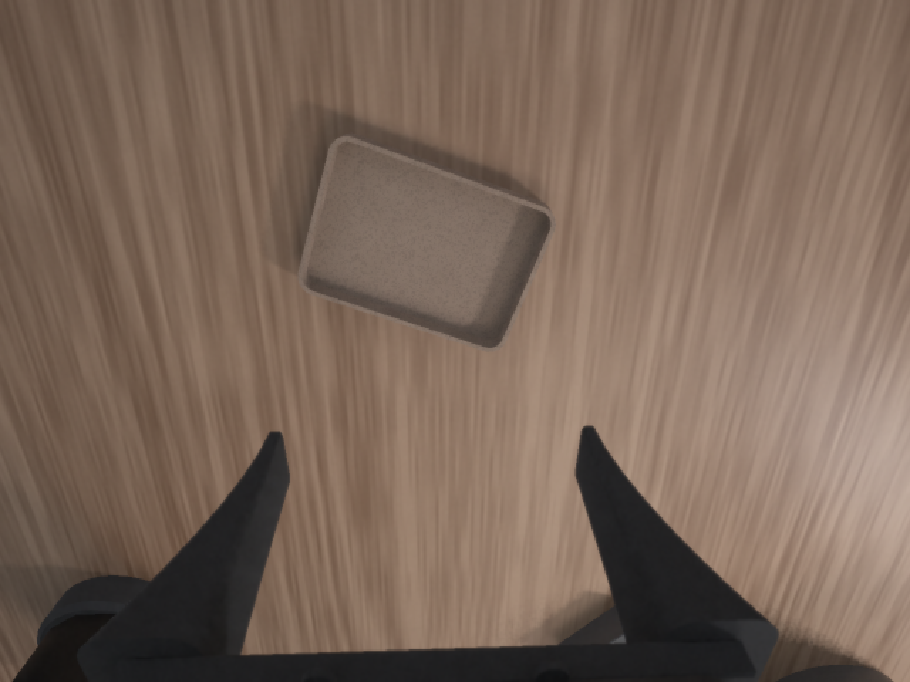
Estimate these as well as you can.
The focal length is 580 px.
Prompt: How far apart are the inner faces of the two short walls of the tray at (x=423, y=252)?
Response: about 87 mm

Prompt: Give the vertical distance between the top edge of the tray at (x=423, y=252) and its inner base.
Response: about 8 mm

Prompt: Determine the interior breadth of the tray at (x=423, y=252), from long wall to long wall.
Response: about 62 mm

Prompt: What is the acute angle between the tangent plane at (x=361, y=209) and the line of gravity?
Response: about 90°

